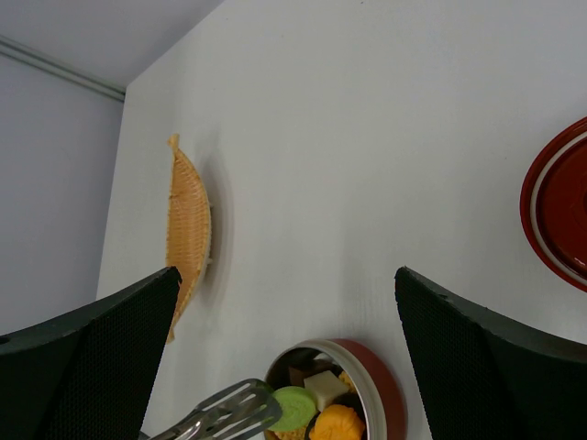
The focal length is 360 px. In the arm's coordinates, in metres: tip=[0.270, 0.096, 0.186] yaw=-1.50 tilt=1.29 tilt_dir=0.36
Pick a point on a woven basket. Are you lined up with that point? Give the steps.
Woven basket: at (188, 215)
Spot straight below the gripper: (446, 299)
Offset right in the picture ≈ -0.350 m
Offset up in the picture ≈ 0.138 m
Picture right, in the arm's axes = (cos(yaw), sin(yaw)) = (cos(-1.50), sin(-1.50)) = (0.071, -0.997)
Picture up, in the arm's axes = (-sin(yaw), cos(yaw)) = (0.997, 0.071)
Move = offset right × picture right + offset up × picture up = -0.350 × (0.071, -0.997) + 0.138 × (0.997, 0.071) = (0.113, 0.359) m
Target = tip + move = (0.270, 0.096) + (0.113, 0.359) = (0.383, 0.455) m
Distance to move = √(0.113² + 0.359²) = 0.376 m
Lined up (within 0.02 m)? 0.376 ≥ 0.02, so no
